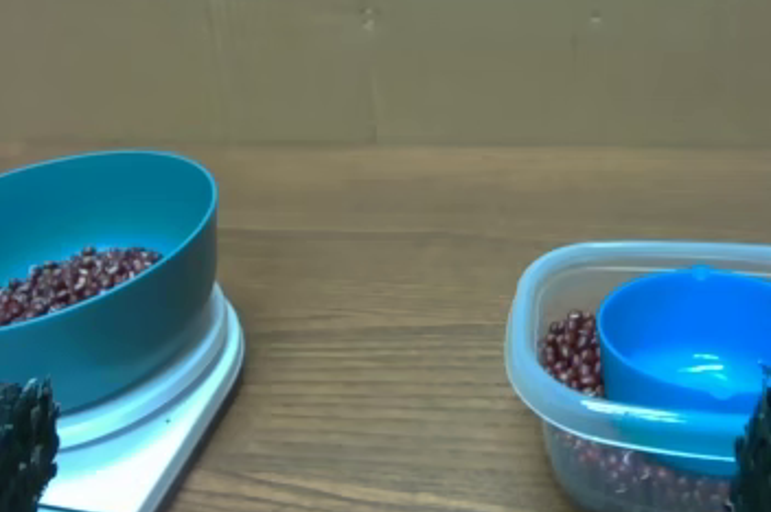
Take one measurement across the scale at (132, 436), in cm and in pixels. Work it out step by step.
True size ≈ 4.7 cm
Edges: (99, 403), (187, 461)
Size in pixels = √((187 − 99)² + (461 − 403)²) = 105 px
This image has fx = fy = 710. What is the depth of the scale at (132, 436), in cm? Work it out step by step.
Distance from the camera = focal length × true size ÷ size in pixels = 710 × 4.7 ÷ 105 = 31.8 cm
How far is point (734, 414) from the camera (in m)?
0.238
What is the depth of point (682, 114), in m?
0.589
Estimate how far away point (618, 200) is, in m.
0.529
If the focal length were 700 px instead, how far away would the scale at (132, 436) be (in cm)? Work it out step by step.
Distance from the camera = focal length × true size ÷ size in pixels = 700 × 4.7 ÷ 105 = 31.3 cm
